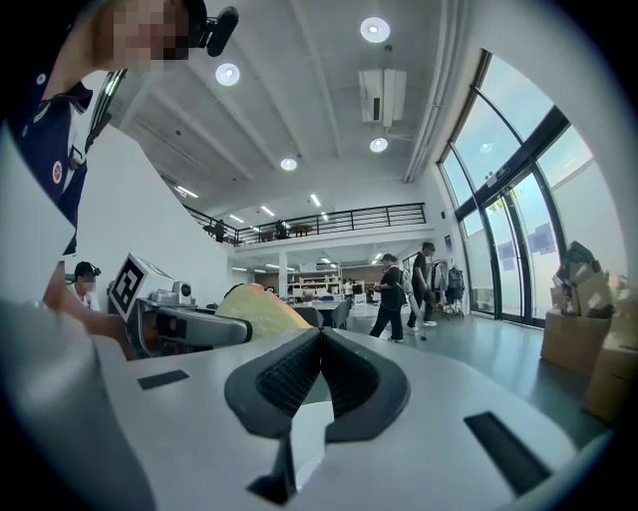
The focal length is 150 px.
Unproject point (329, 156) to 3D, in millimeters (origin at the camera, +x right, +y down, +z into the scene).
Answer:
(360, -3902, 5347)

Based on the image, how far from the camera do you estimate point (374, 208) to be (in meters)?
5.080

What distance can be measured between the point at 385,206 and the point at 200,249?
5.756 m

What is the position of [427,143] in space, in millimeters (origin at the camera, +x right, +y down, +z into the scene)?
(3102, -3245, 3239)

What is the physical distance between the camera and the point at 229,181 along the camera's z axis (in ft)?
20.036

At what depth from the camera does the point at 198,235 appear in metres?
3.050

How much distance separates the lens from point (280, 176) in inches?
236.18

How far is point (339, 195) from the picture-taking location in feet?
18.475

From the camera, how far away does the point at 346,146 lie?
4.781m

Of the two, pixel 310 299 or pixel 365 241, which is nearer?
pixel 310 299

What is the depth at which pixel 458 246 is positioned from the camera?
3.137 metres

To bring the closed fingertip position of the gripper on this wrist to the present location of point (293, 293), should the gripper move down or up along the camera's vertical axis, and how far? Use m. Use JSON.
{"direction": "down", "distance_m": 1.371}

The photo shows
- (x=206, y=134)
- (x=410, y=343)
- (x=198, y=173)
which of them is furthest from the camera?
(x=198, y=173)

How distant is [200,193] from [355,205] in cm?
788.2

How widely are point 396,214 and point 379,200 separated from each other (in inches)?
32.39

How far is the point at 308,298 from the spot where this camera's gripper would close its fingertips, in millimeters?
2467

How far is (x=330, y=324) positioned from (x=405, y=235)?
3.900m

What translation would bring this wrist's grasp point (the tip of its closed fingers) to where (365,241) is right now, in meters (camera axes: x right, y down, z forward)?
(1.474, -0.504, 4.689)

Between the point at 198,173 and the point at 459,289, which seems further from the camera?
the point at 198,173

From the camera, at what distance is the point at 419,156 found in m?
3.756

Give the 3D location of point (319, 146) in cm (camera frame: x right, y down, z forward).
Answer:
(-3.3, -405.2, 492.2)

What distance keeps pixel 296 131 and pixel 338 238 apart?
13.069 ft

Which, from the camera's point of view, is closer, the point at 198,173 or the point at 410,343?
the point at 410,343

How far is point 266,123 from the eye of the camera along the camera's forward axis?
396.5 cm

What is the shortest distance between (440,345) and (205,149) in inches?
344.81

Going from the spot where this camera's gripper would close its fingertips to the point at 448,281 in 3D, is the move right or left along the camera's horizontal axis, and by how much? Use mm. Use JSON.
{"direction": "right", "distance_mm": 3092}

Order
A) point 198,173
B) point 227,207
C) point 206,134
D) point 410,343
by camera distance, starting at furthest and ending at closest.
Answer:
1. point 227,207
2. point 198,173
3. point 206,134
4. point 410,343
